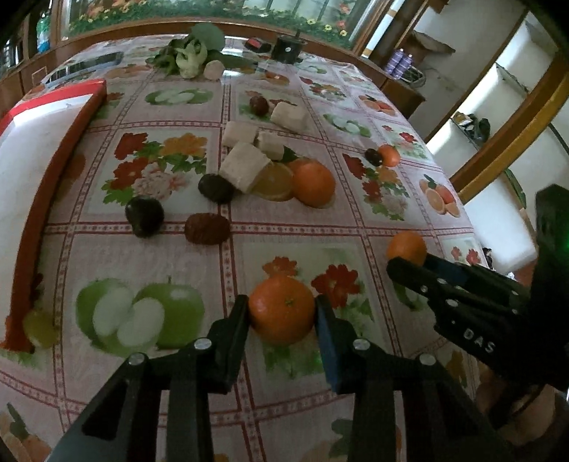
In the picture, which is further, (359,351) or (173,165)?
(173,165)

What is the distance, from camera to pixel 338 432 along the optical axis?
0.098 meters

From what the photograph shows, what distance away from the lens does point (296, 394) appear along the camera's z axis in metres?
0.109

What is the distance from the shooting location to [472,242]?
0.256m

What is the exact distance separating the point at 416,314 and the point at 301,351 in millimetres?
118

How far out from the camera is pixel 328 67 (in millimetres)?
449

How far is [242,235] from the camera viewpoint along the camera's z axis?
155 mm

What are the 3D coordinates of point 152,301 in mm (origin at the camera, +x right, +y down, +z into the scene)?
(-78, 41, 111)

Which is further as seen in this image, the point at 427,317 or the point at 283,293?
the point at 427,317

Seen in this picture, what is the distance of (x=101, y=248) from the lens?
0.113m

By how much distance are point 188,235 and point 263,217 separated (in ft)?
0.194

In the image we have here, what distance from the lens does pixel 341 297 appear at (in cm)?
15.6

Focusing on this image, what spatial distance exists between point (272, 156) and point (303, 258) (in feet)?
0.310

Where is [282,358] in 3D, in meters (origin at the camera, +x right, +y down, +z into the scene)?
(-0.001, 0.076, 0.120)

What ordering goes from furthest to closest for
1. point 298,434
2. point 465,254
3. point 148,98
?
point 465,254
point 148,98
point 298,434

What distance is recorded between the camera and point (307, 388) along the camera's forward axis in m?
0.113

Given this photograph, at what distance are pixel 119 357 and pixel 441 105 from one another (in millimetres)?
1770

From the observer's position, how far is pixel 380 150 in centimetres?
26.6

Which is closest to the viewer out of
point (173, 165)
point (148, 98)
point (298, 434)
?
point (298, 434)

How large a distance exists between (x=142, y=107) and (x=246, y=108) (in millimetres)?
125

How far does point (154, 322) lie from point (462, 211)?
418 millimetres

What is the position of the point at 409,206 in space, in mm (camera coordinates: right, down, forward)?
(154, -32, 248)

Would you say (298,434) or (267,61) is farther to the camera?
(267,61)
